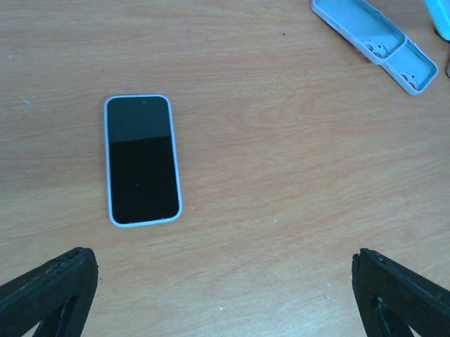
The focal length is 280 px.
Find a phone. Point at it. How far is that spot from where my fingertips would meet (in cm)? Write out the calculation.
Where the fingertips would meet: at (224, 263), depth ≈ 9.5 cm
Phone: at (143, 177), depth ≈ 30.1 cm
Forward = object depth − fingertip depth = 30.1 − 9.5 = 20.6 cm
Right of the fingertips ≈ -8.8 cm
Down from the fingertips ≈ -2.2 cm
Distance = √(forward² + right² + down²) = √(20.6² + (-8.8)² + (-2.2)²) = 22.5 cm
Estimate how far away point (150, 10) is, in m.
0.37
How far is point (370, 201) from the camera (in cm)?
36.8
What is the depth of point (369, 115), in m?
0.41
